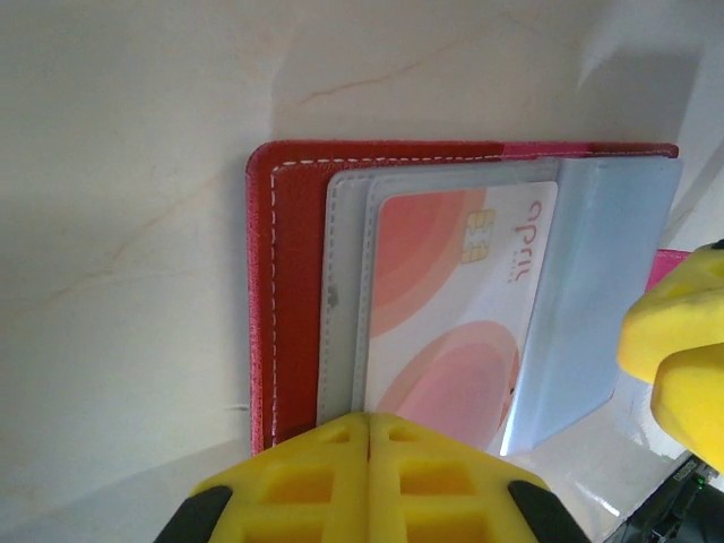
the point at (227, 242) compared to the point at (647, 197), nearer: the point at (227, 242)
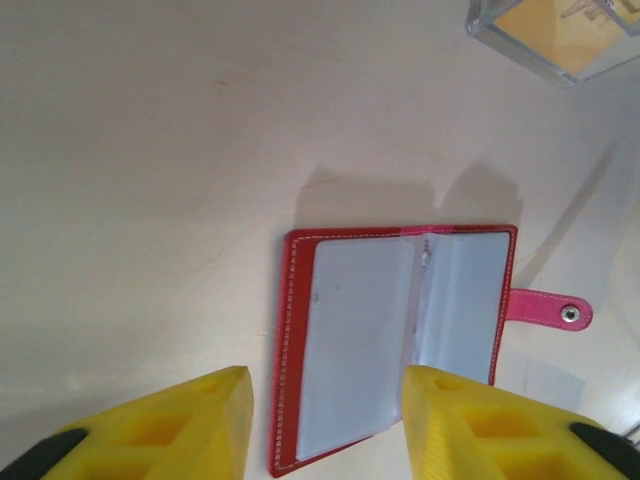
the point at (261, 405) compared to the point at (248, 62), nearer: the point at (248, 62)
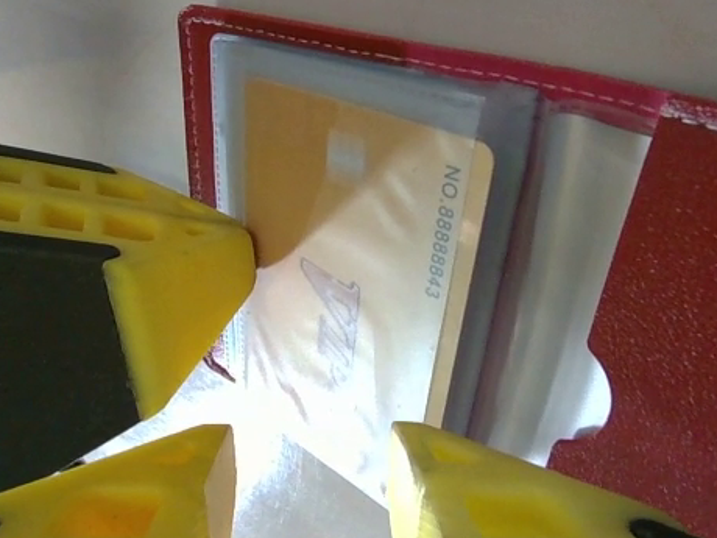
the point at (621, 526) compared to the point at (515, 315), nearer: the point at (621, 526)
